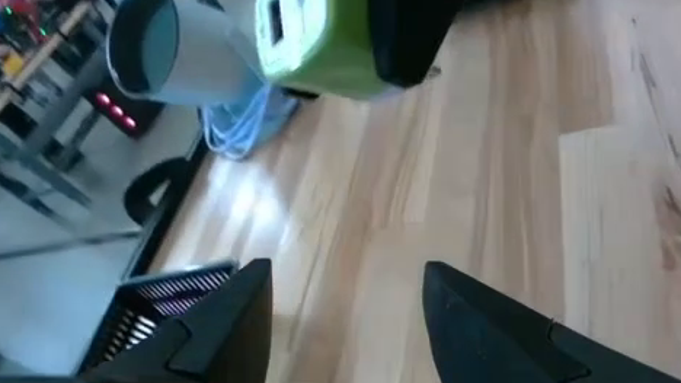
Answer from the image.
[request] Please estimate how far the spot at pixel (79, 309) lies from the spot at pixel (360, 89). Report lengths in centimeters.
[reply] 276.1 cm
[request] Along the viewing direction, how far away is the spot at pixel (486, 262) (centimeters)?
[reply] It's about 29.2 cm away.
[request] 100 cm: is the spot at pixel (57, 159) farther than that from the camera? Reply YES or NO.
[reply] YES.
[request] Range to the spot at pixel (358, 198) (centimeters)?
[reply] It's about 39.3 cm away.
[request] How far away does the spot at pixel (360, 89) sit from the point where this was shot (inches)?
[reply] About 4.4 in from the camera.
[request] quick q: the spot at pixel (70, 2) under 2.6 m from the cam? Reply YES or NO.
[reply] NO.
